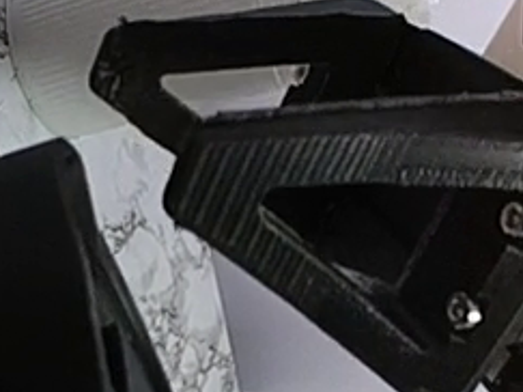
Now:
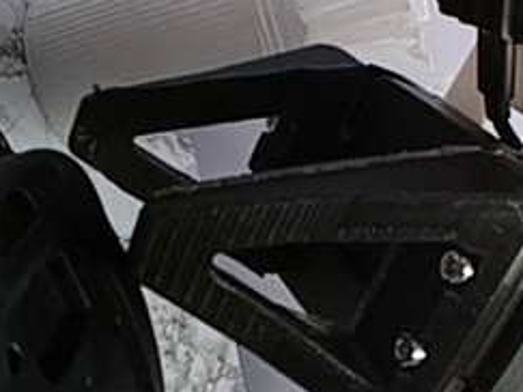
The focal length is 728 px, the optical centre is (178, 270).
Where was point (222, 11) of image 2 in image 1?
out of view
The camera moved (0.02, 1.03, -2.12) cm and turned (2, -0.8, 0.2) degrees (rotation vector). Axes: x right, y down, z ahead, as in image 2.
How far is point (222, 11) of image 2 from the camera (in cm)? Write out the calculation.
In image 1: out of view, so can't triangulate
Depth ≈ 36.1 cm
